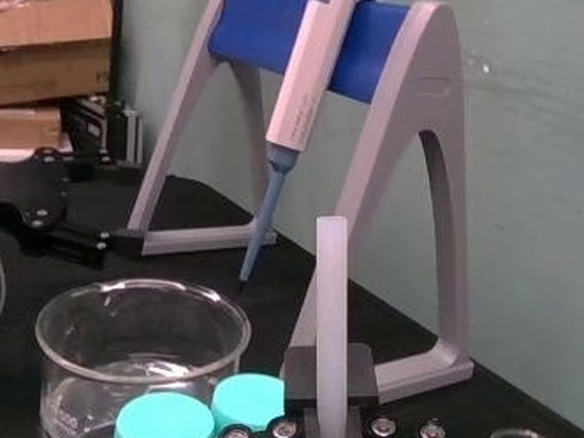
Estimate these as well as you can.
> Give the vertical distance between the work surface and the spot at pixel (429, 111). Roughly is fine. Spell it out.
Two hundred five millimetres.
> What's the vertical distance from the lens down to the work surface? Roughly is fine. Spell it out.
Two hundred seventy-three millimetres.
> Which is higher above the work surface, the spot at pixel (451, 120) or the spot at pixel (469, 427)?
The spot at pixel (451, 120).
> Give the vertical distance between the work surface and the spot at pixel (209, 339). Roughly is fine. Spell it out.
Ninety-seven millimetres.
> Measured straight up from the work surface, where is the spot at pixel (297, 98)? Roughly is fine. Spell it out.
One hundred ninety-nine millimetres.
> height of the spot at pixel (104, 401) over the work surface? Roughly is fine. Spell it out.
One hundred eight millimetres.
